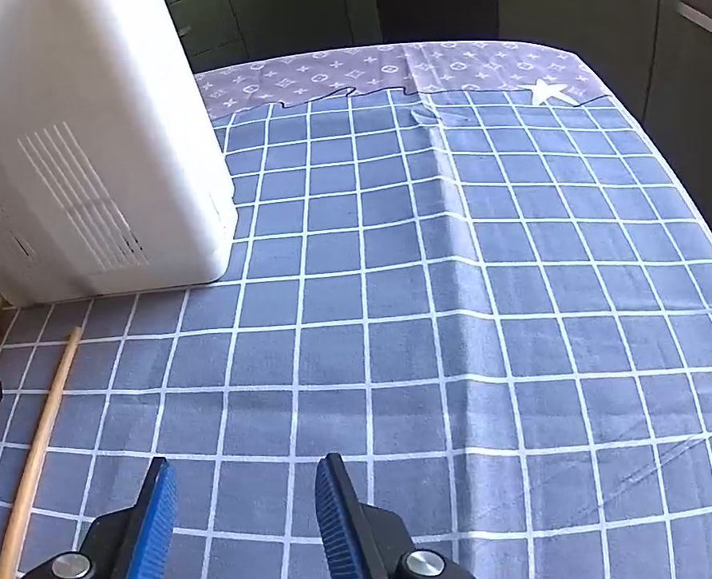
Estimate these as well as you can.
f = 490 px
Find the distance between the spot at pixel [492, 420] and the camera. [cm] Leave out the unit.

15.8

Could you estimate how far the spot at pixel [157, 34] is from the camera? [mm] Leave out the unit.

147

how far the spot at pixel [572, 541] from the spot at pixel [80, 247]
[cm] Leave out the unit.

21.9

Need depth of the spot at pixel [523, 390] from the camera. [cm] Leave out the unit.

16.5

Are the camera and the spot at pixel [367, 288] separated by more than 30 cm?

No

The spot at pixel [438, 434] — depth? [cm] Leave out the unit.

15.7

